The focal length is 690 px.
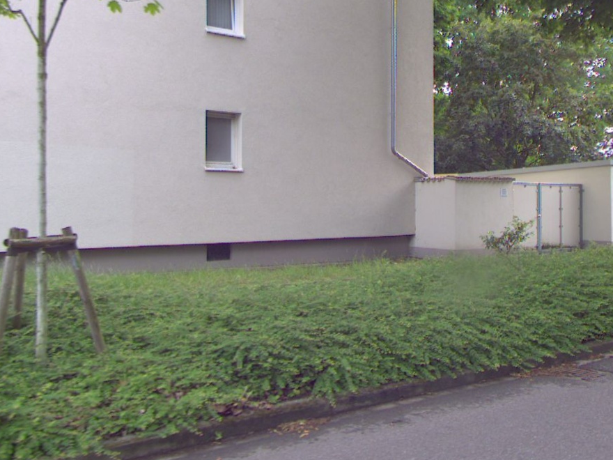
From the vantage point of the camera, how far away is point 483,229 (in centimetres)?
1739

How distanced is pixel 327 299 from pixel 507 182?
12750 mm

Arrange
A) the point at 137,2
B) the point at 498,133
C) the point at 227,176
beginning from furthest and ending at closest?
the point at 498,133, the point at 227,176, the point at 137,2

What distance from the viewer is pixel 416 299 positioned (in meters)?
7.02

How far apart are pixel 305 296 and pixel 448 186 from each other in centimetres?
1089

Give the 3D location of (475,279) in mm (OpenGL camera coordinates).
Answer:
(1909, -525, -7885)

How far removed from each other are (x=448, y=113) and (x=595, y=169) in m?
16.3

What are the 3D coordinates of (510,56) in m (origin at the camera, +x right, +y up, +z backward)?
(9.67, 7.92, -32.38)

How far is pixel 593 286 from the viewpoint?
8.05 meters

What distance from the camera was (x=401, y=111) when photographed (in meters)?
17.3

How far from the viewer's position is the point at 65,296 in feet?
20.0

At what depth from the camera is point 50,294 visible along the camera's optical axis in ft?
20.3

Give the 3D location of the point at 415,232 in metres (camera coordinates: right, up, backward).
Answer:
(2.76, -0.05, -17.60)

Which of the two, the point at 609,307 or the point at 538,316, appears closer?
the point at 538,316

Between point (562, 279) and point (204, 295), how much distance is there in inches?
169

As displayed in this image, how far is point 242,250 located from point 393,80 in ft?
19.5

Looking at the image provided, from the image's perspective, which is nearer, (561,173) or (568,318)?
(568,318)

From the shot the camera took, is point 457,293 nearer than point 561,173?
Yes

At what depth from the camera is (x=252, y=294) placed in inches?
253

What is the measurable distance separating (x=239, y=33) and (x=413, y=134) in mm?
5682

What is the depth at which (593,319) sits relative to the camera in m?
7.59

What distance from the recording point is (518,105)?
90.6ft

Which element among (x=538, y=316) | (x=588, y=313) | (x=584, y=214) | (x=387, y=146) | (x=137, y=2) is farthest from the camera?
(x=584, y=214)
